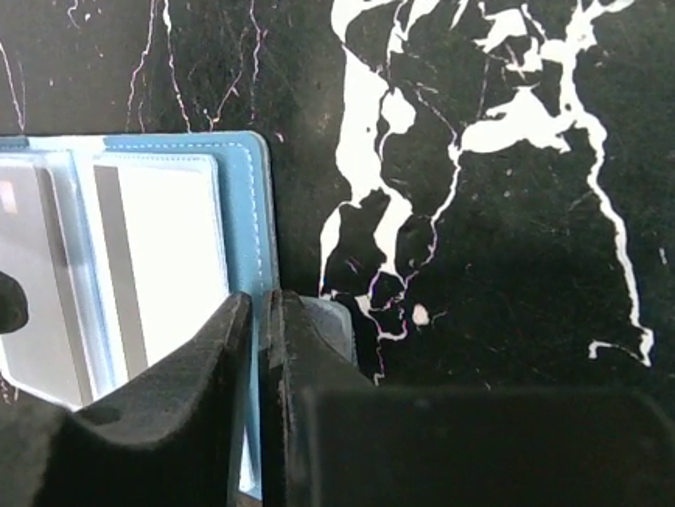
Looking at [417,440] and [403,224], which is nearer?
[417,440]

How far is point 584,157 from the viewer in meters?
0.11

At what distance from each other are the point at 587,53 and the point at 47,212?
162 millimetres

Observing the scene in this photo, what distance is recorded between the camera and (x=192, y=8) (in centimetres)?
14.4

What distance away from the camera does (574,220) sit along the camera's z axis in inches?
4.36

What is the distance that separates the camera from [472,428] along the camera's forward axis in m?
0.03

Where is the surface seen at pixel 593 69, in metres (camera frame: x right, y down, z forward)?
(0.042, -0.030, 0.102)

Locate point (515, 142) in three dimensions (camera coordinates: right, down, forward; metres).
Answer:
(0.032, -0.020, 0.112)

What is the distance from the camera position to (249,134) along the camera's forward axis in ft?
0.47

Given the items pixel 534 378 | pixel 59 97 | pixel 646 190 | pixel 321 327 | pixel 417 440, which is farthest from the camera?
pixel 59 97

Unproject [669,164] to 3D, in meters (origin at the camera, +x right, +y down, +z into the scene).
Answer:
(0.052, -0.014, 0.100)

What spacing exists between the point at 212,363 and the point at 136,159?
89 mm

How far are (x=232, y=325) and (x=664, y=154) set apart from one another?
0.265 feet

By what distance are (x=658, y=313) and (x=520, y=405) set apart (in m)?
0.09

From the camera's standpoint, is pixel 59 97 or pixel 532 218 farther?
pixel 59 97

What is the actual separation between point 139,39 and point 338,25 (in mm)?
63

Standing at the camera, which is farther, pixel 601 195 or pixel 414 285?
pixel 414 285

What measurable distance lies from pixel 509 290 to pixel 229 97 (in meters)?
0.08

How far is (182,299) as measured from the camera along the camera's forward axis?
0.17 meters

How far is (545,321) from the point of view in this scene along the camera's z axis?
0.12 m

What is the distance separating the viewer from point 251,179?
0.15 meters

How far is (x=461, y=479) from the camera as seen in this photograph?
3.2 centimetres

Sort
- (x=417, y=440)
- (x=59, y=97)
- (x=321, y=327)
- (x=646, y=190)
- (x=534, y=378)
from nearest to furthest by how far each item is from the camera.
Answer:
(x=417, y=440)
(x=646, y=190)
(x=534, y=378)
(x=321, y=327)
(x=59, y=97)
